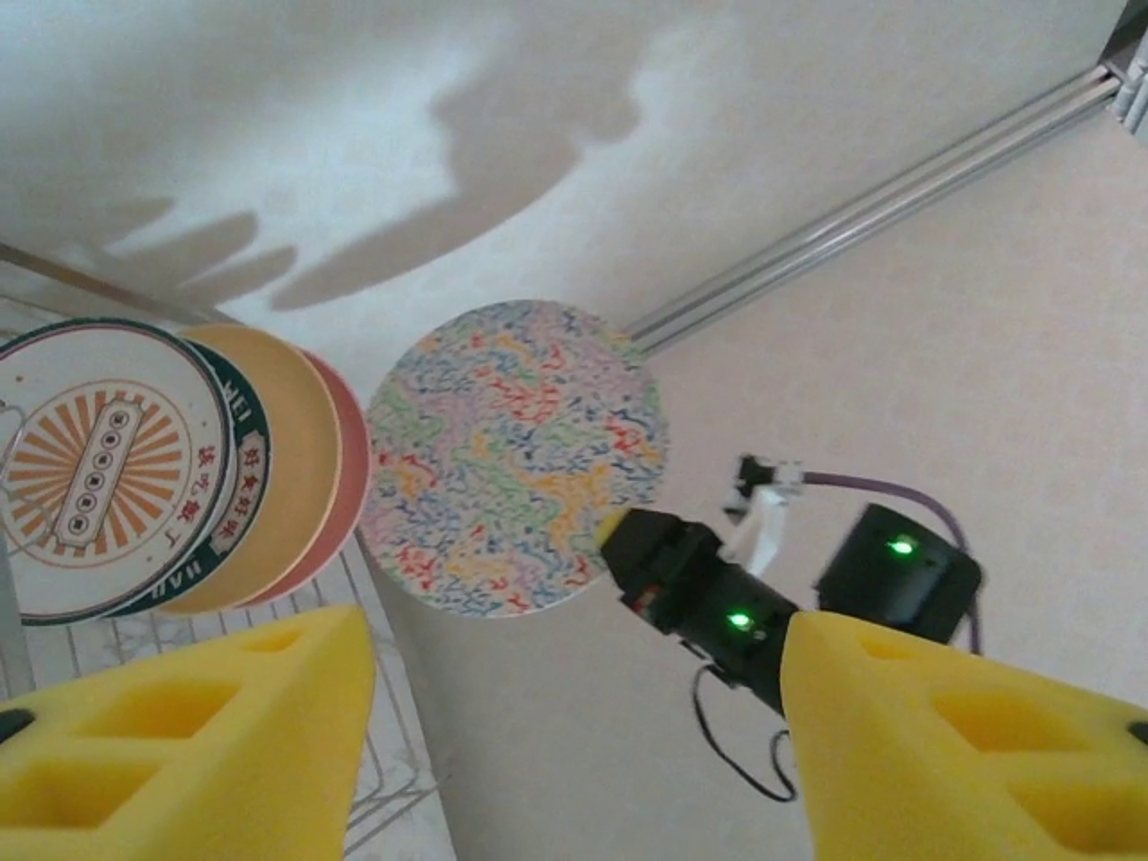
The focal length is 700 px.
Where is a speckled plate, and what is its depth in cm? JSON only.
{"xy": [515, 422], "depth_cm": 54.0}
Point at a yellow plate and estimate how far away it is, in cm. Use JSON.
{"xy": [289, 386], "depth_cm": 47.2}
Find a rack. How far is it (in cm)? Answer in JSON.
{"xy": [85, 644], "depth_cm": 45.6}
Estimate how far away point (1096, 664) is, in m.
0.605
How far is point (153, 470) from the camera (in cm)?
40.6
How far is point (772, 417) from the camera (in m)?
0.768
